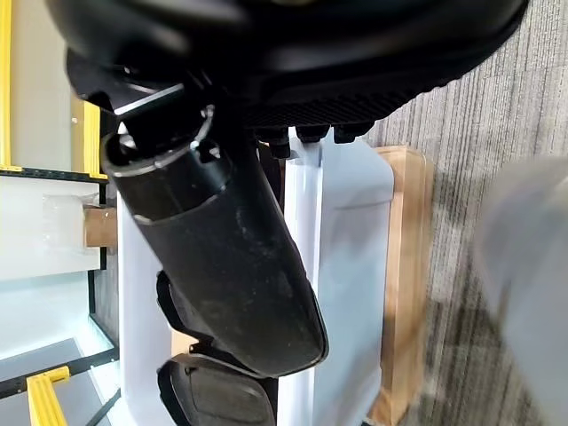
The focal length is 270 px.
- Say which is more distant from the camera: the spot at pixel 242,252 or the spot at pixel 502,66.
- the spot at pixel 502,66
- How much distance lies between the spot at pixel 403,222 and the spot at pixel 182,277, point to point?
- My estimate is 19.8 in.
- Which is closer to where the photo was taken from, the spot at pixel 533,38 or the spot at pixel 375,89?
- It's the spot at pixel 375,89.
